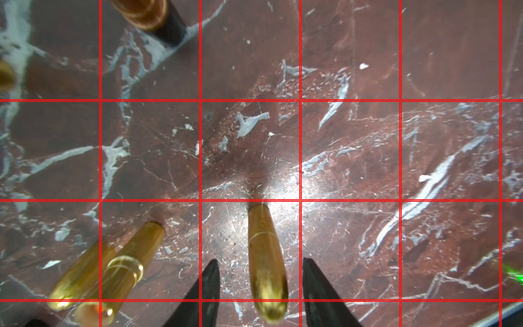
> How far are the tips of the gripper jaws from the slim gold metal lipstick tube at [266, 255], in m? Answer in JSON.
{"answer_m": 0.006}
